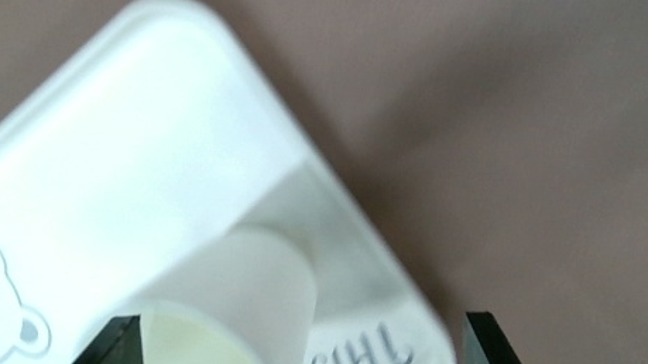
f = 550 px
(1) Suppose two grippers wait at opposite side edges of the image. Which one, left or right, has the longer reach to the tray at (140, 137)?
Solution: right
(2) Say the tray at (140, 137) is blown rightward. Does it drift toward the middle or the edge of the image?
Solution: the middle
